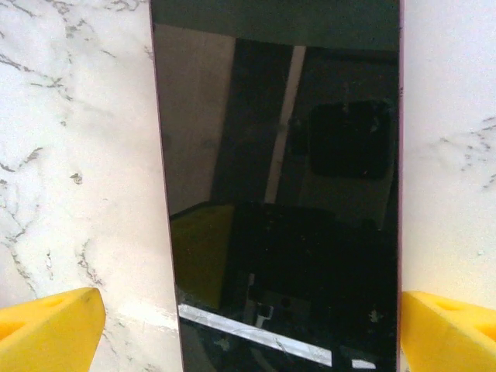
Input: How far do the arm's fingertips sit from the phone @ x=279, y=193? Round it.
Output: The phone @ x=279, y=193 is 4 cm away.
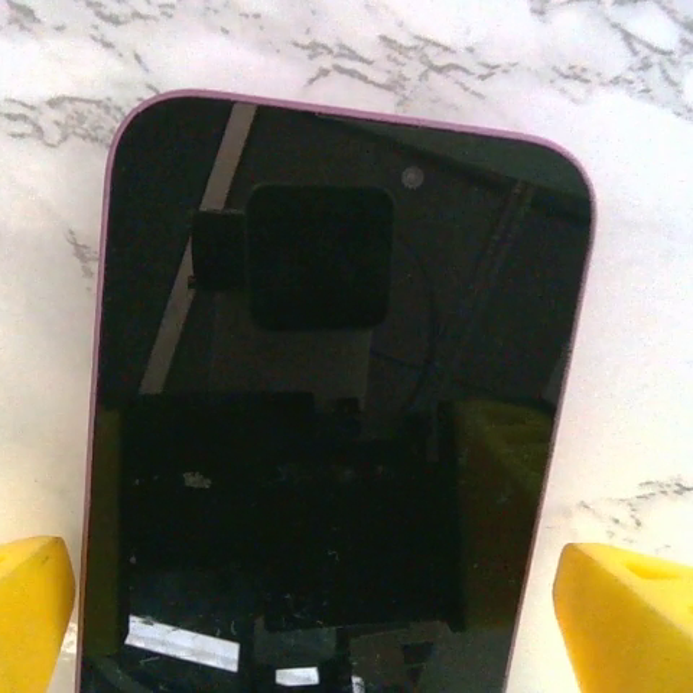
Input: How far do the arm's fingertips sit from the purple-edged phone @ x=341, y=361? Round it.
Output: The purple-edged phone @ x=341, y=361 is 4 cm away.
